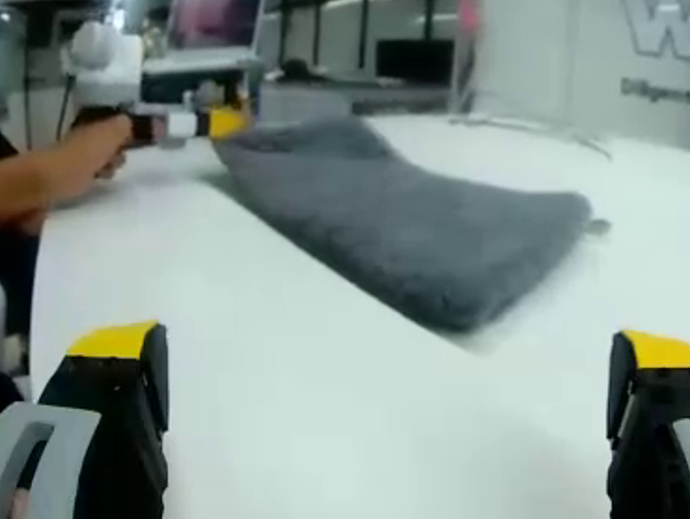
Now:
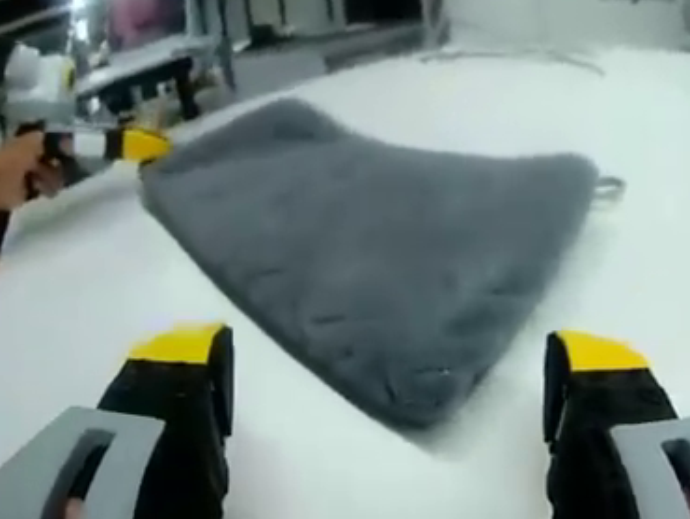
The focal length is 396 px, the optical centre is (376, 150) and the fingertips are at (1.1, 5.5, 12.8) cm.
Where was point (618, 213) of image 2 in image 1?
[604, 246]
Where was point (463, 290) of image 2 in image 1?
[488, 257]
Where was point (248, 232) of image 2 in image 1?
[321, 202]
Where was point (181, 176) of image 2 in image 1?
[261, 154]
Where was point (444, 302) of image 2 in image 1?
[475, 261]
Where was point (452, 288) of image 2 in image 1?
[480, 255]
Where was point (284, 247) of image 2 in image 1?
[353, 216]
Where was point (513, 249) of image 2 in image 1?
[527, 238]
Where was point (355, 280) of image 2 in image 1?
[409, 243]
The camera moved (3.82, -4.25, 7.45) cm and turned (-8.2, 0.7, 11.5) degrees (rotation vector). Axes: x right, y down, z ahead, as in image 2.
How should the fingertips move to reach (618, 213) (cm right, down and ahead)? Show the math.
Match in image 1: (604, 246)
Lens distortion: large, but it mostly cancels out here
With the camera's turn undone = (604, 246) rotated by (8.2, -0.7, -11.5) degrees = (603, 142)
Shift in y = 142 − 213 = -71 px
Pixels from centre = 142 − 150 = -8 px
Depth = (focal length × move down − pixels from centre × move ahead) / shift = (396 × (-4.25) − (-8) × 7.45) / (-71) = (-1683 − (-59.6)) / (-71) = -1623.4 / (-71) = 22.9 cm
Right of the camera ≈ 16.4 cm
Down from the camera ≈ 4.3 cm
Offset = (right, down, depth) − fingertips = (16.4, 4.3, 22.9) − (1.1, 5.5, 12.8) = (15.3, -1.2, 10.1) cm
Between the fingers? no
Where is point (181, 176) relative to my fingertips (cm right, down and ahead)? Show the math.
Match in image 1: (261, 154)
Lens distortion: too large to triangulate
Depth by eye ≈ 29.2 cm
Right of the camera ≈ -15.7 cm
Down from the camera ≈ 2.1 cm
Offset = (right, down, depth) − fingertips = (-15.7, 2.1, 29.2) − (1.1, 5.5, 12.8) = (-16.8, -3.4, 16.4) cm
Between the fingers? no
